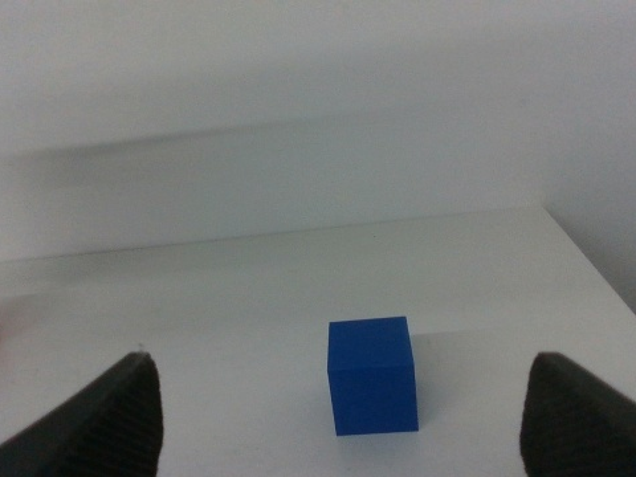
Prompt: From this vantage point, how far off is the blue cube located at (372,375) (mm)?
Response: ~339 millimetres.

Prompt: Does the blue cube located at (372,375) appear on the left or right relative to the tool tip?
Response: Right.

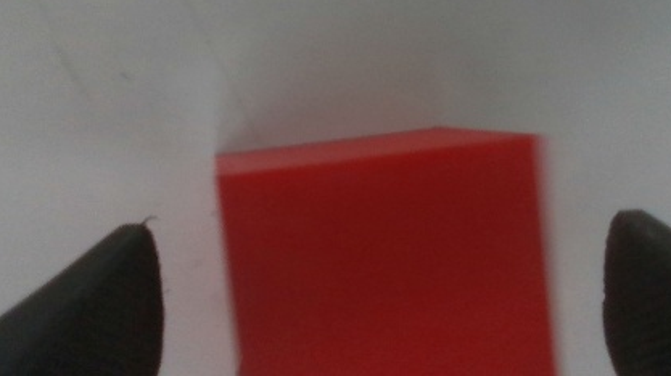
Prompt: From this vantage point, how far off is the red cube located at (390,256) (mm)?
Response: ~119 millimetres.

